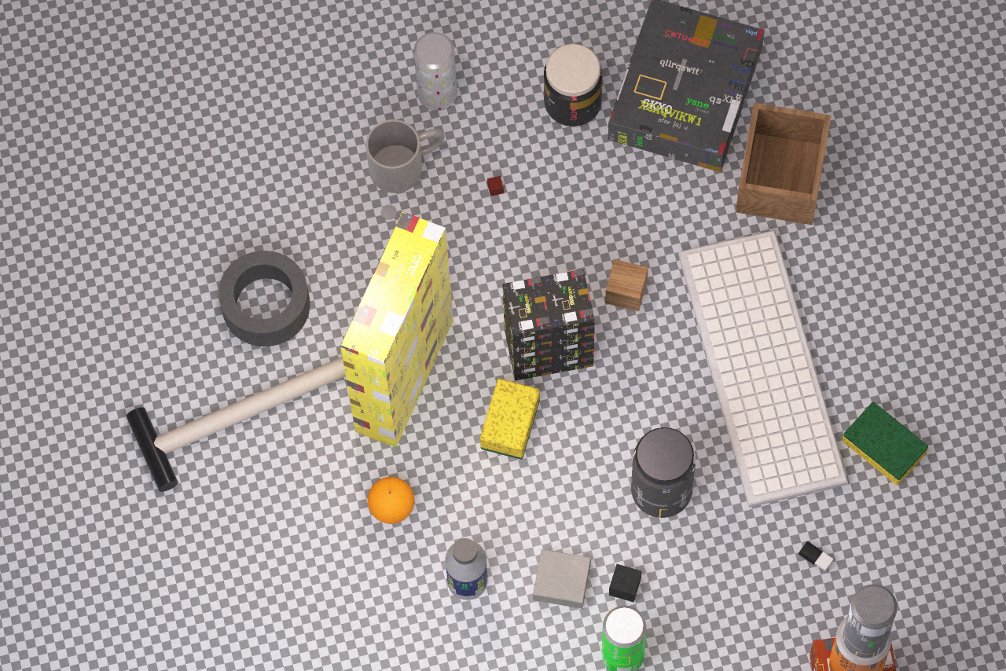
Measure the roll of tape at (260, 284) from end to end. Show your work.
Physical span ≈ 12.5 cm
Edges: (254, 251), (273, 345)
Span in the image = sqrt((273 - 254)^2 + (345 - 251)^2) = 96 px
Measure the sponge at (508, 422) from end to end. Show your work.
Physical span ≈ 9.3 cm
Edges: (499, 453), (520, 384)
Span in the image = sqrt((520 - 499)^2 + (453 - 384)^2) = 72 px
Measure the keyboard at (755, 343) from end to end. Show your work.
Physical span ≈ 35.8 cm
Edges: (727, 240), (798, 495)
Span in the image = sqrt((798 - 727)^2 + (495 - 240)^2) = 265 px
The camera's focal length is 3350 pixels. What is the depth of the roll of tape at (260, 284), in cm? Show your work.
Depth = focal length * physical span / span in the image = 3350 * 12.5 / 96 = 436.2 cm
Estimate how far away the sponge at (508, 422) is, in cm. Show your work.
Depth = focal length * physical span / span in the image = 3350 * 9.3 / 72 = 432.7 cm
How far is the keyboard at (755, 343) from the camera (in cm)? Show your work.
Depth = focal length * physical span / span in the image = 3350 * 35.8 / 265 = 452.6 cm
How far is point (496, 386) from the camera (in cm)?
427.8
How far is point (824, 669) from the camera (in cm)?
410.7
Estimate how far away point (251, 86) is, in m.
4.482
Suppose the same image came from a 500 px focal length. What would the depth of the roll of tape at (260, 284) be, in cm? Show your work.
Depth = focal length * physical span / span in the image = 500 * 12.5 / 96 = 65.1 cm
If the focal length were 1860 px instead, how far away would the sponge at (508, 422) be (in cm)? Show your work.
Depth = focal length * physical span / span in the image = 1860 * 9.3 / 72 = 240.2 cm
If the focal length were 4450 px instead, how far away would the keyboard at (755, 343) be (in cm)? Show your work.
Depth = focal length * physical span / span in the image = 4450 * 35.8 / 265 = 601.2 cm
